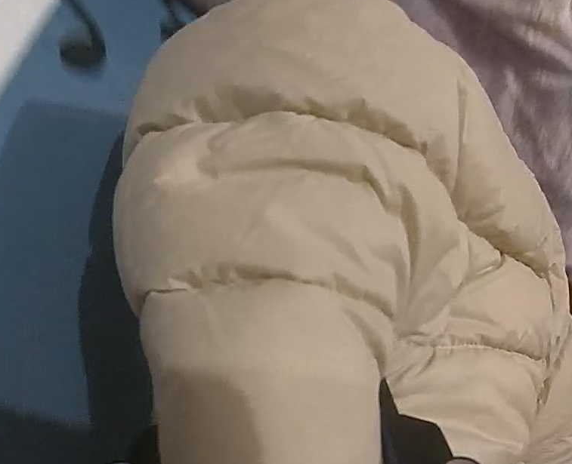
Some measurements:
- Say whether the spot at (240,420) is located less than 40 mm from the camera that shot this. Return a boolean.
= false
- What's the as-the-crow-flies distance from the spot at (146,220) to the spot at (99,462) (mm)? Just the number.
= 103
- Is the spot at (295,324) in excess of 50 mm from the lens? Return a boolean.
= true
